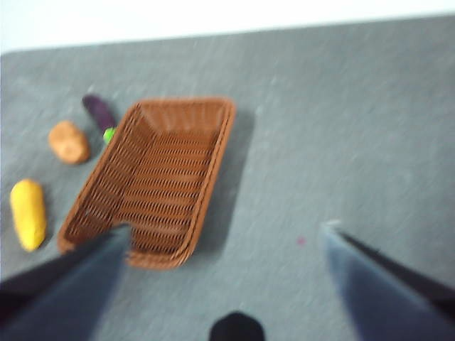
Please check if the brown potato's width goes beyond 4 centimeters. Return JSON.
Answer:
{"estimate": true}
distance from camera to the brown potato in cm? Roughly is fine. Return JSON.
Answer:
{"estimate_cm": 54}
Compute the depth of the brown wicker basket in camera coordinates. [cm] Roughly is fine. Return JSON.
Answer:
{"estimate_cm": 52}
